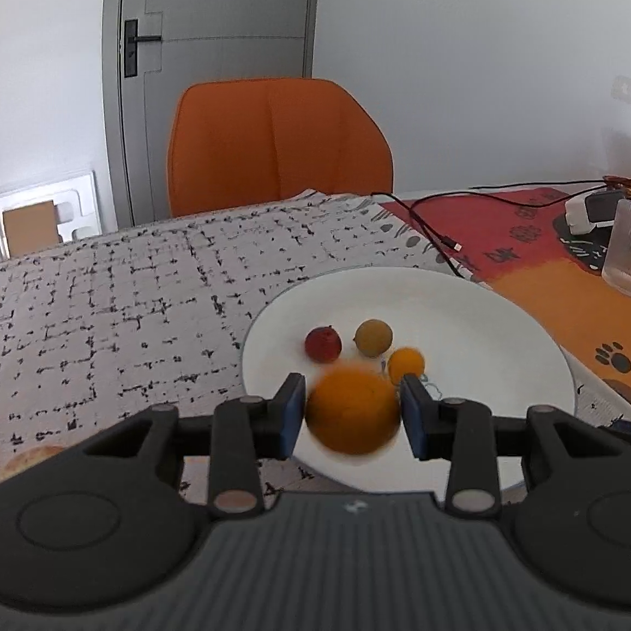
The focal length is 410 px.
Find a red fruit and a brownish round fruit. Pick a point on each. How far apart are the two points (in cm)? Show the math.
Red fruit: at (323, 342), depth ≈ 26.0 cm
Brownish round fruit: at (373, 338), depth ≈ 26.6 cm
Offset in the image plane ≈ 3.3 cm
Depth offset = 26.6 - 26.0 = 0.6 cm
Total distance = sqrt(offset in the image plane^2 + depth offset^2) = sqrt(3.3^2 + 0.6^2) = 3.4 cm
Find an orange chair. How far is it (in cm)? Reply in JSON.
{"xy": [278, 140], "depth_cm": 77.1}
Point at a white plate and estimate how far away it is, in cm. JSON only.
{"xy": [496, 315], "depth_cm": 29.4}
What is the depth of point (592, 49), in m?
0.617
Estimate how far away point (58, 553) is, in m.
0.037
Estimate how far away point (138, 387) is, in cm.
23.7
